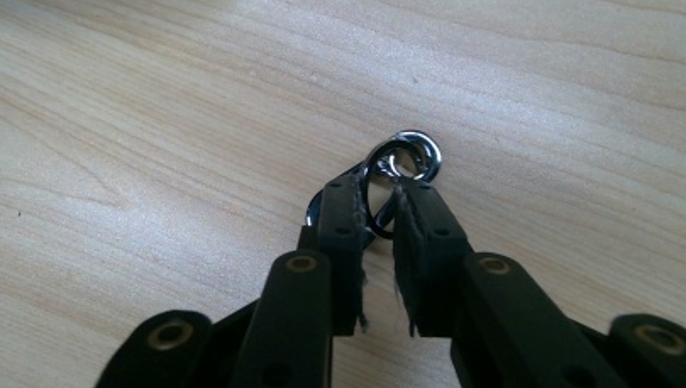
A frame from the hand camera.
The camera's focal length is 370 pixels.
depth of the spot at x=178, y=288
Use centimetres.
12.0

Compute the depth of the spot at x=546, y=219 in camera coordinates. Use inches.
4.7

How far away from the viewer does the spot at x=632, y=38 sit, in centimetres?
12.0

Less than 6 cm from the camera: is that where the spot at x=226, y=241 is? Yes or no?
no

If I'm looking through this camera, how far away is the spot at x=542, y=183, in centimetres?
12.0

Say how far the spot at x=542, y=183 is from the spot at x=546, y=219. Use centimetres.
1.2

